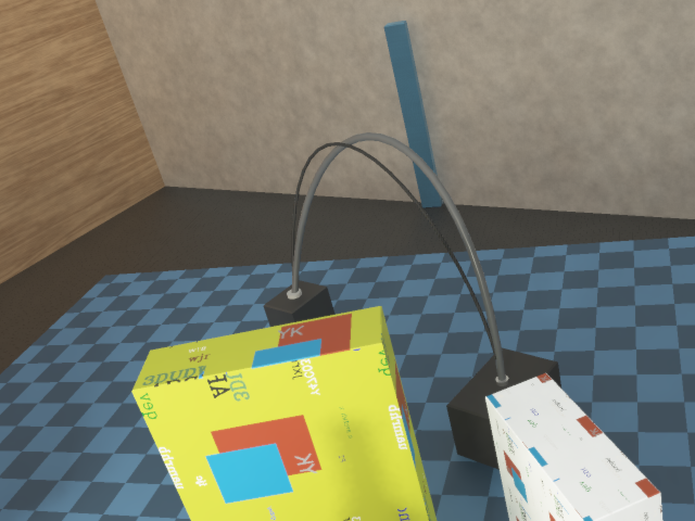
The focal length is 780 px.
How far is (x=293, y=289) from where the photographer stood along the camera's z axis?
1071 millimetres

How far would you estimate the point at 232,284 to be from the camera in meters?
1.443

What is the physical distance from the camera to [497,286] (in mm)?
1218

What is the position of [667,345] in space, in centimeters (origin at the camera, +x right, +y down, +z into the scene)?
(41.3, 11.0, 99.0)

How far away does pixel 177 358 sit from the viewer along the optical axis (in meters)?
0.634

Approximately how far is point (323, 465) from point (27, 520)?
1.797 feet

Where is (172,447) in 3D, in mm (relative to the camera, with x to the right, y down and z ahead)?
(-141, 150, 634)

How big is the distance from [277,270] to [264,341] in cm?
82.9

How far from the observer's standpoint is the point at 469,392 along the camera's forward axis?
88.4cm

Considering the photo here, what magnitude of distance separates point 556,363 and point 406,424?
31.9cm

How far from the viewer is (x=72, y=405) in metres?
1.213

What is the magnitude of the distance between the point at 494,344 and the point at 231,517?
353 millimetres

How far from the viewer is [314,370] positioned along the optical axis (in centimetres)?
59.5

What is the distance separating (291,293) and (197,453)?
1.483 feet

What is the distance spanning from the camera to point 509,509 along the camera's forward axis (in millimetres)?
706

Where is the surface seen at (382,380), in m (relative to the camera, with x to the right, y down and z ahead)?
(0.027, 0.092, 0.598)

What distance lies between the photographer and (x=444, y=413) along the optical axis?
98.2 cm
